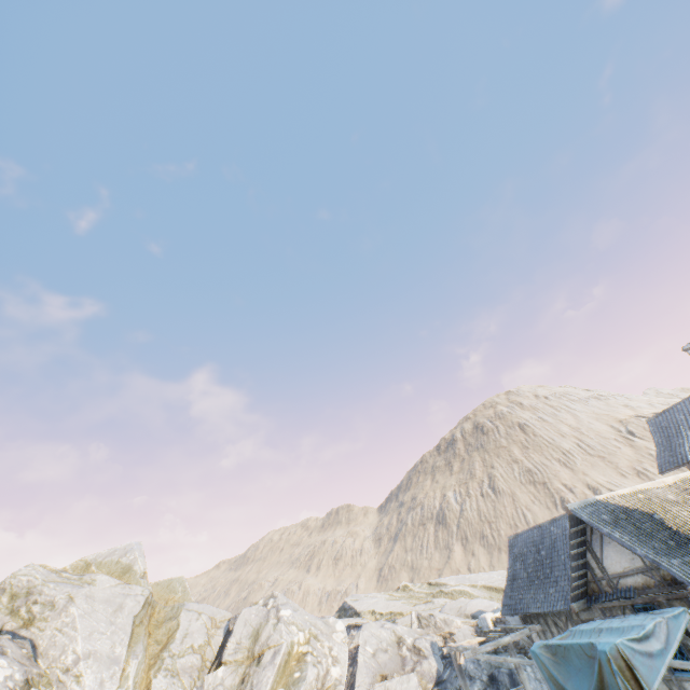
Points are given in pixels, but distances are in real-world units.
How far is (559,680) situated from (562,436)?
8333 cm

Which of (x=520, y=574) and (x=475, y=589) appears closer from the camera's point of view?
(x=520, y=574)

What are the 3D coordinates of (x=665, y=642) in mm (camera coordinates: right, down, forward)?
(8534, 7903, 9180)

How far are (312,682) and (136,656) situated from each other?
8804 mm

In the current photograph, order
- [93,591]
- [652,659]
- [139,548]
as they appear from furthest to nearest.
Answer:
[139,548] > [93,591] > [652,659]

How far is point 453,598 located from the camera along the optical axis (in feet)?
99.1

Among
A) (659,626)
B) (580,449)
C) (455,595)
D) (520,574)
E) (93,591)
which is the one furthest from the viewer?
(580,449)

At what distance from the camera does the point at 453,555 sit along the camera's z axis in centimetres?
6619

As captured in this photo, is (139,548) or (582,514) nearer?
(582,514)

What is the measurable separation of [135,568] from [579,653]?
2361cm

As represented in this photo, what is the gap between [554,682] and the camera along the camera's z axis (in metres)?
10.2

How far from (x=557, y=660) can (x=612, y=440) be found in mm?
80480

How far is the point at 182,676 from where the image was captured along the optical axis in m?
17.7

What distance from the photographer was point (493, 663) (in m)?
18.1

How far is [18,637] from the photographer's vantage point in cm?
1606

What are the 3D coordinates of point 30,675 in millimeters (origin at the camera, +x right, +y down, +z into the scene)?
(-13258, 13941, 14555)

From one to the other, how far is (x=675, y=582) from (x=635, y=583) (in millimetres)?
1330

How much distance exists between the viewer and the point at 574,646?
9.91m

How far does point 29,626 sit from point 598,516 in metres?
25.6

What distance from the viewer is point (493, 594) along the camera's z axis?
30.0m

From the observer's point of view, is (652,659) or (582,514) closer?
(652,659)

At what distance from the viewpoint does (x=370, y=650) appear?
1961 centimetres

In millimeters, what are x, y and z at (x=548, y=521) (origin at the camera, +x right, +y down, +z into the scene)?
(10115, 8774, 17172)
